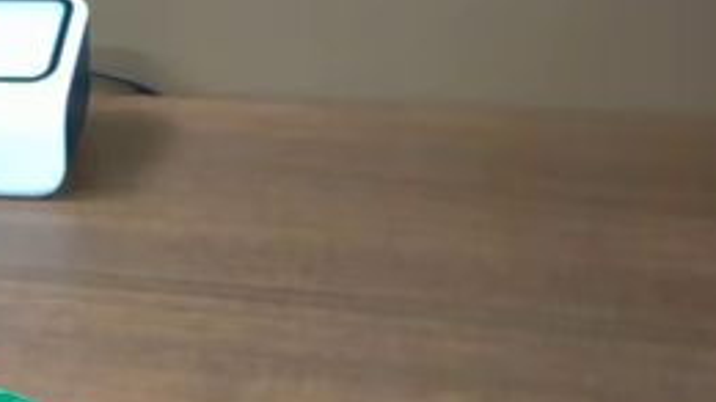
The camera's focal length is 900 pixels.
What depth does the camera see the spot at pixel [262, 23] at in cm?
60.6 cm.
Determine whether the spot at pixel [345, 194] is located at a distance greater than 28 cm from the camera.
Yes.
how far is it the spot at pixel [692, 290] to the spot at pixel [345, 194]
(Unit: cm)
17.9 cm.
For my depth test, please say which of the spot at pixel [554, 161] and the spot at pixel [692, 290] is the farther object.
The spot at pixel [554, 161].
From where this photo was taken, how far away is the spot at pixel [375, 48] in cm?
61.8 cm.
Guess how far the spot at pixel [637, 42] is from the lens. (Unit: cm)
62.5 cm.
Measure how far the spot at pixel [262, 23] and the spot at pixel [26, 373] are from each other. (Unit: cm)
31.7 cm.
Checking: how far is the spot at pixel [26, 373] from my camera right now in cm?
36.9 cm.
